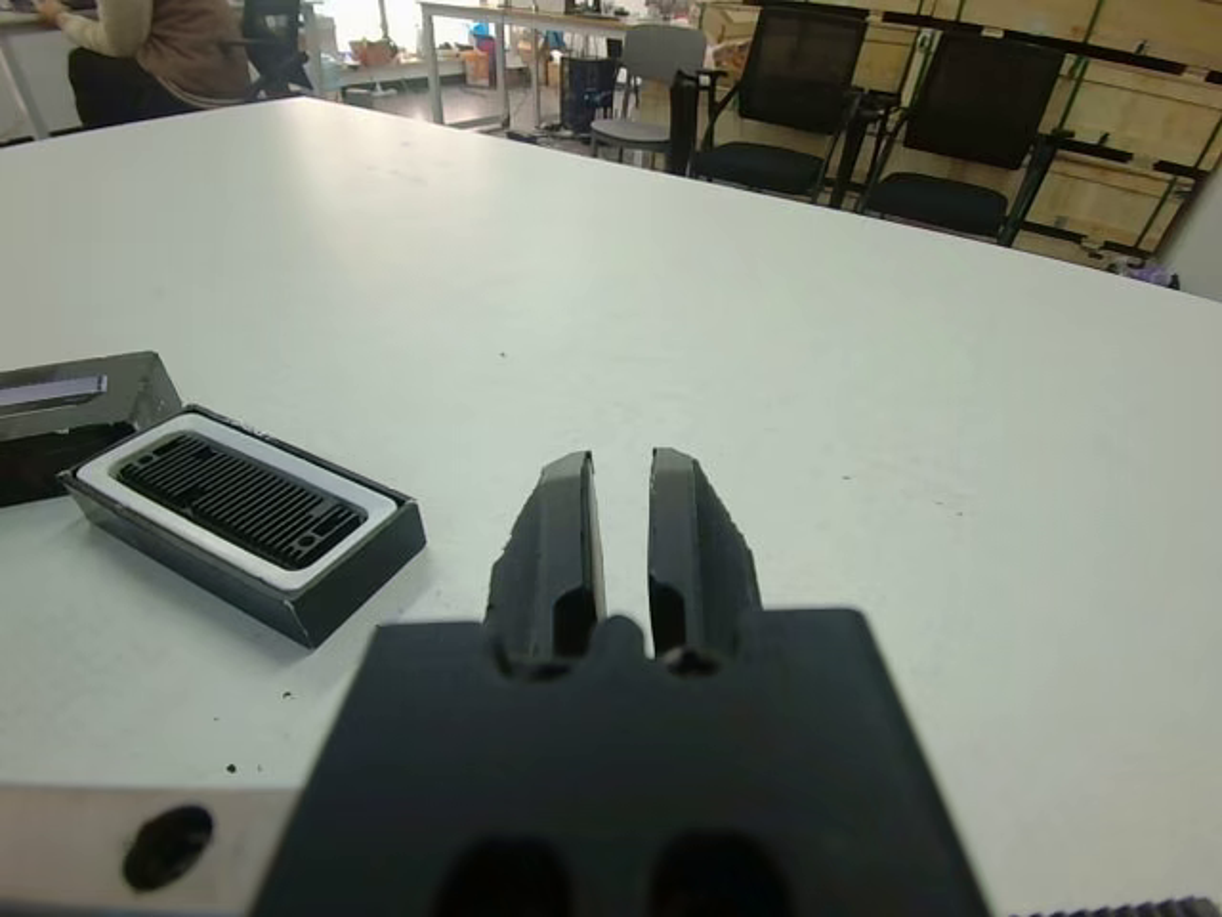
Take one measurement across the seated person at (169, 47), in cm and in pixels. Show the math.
Real size: about 54.1 cm
Edges: (67, 65), (240, 35)
Apparent size = sqrt((240 - 67)^2 + (65 - 35)^2) = 176 px
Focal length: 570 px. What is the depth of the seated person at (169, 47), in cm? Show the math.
Depth = focal length * real size / apparent size = 570 * 54.1 / 176 = 175.2 cm
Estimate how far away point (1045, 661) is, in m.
0.182
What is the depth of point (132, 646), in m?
0.161
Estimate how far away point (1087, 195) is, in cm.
219.4
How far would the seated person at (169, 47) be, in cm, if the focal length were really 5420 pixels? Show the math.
Depth = focal length * real size / apparent size = 5420 * 54.1 / 176 = 1666.0 cm
